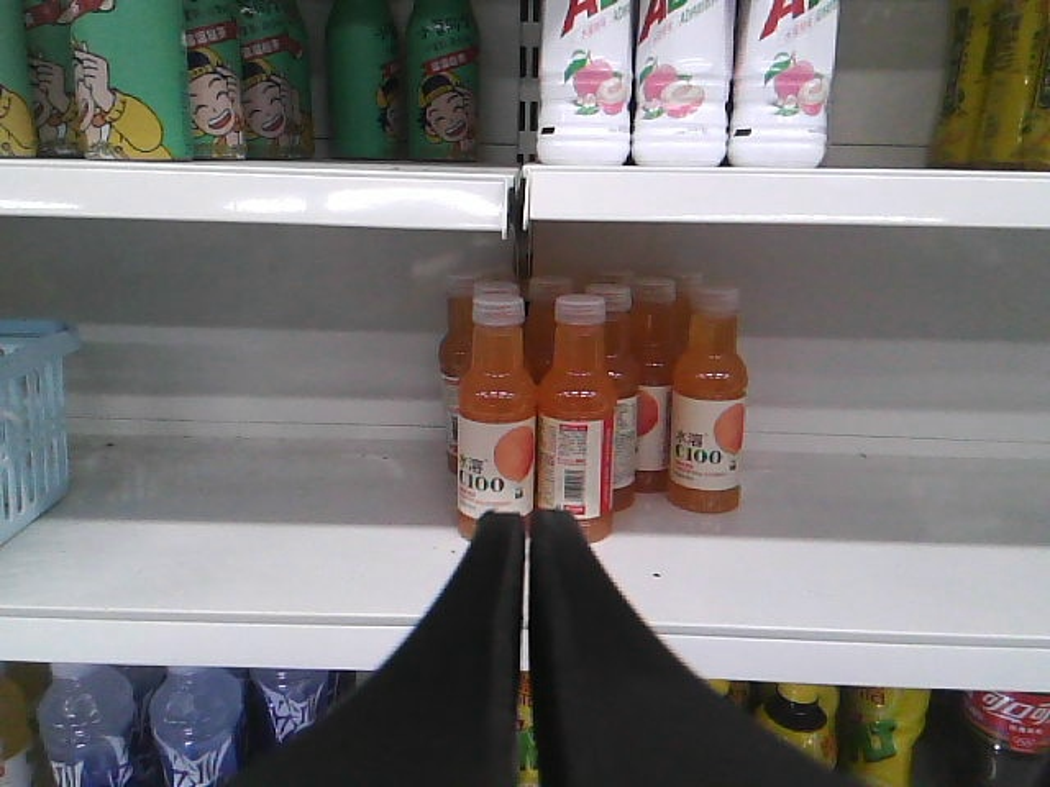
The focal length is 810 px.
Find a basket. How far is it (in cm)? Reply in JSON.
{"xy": [35, 451], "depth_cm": 65.7}
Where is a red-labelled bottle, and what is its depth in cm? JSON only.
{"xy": [620, 364], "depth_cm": 68.0}
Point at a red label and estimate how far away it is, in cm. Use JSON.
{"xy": [1014, 717], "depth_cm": 69.7}
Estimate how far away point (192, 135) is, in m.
0.530
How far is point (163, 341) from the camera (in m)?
0.856
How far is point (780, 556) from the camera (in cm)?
63.8
